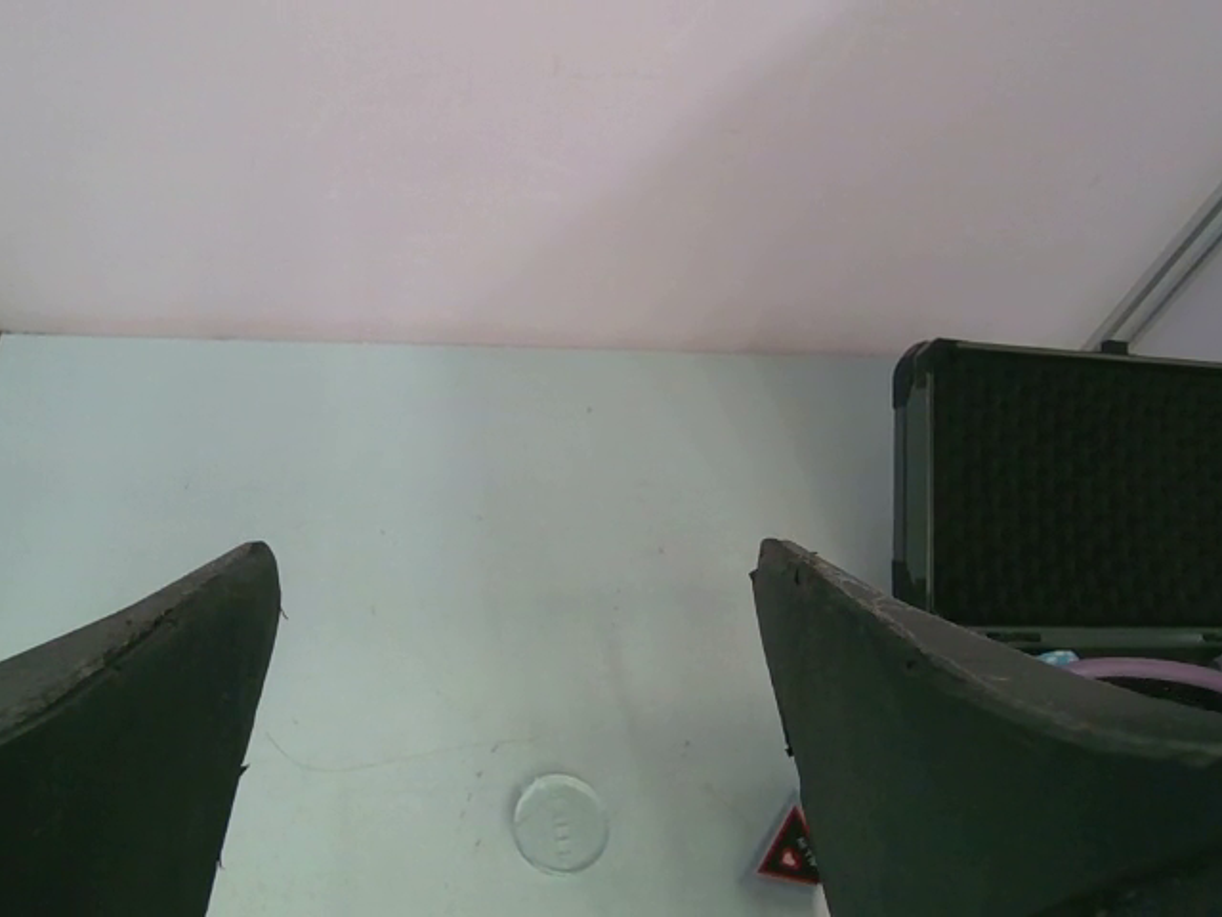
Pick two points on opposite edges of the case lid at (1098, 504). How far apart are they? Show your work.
Physical size ≈ 20.5 cm
Edges: (1097, 628), (1100, 353)
Size in pixels = sqrt((1100 - 1097)^2 + (628 - 353)^2) = 275 px
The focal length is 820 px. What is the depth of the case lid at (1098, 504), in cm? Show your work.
Depth = focal length * physical size / size in pixels = 820 * 20.5 / 275 = 61.1 cm
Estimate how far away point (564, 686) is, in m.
0.552
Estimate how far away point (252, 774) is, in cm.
47.8
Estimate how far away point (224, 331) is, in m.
0.735
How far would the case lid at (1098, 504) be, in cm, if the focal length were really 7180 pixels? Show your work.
Depth = focal length * physical size / size in pixels = 7180 * 20.5 / 275 = 535.2 cm
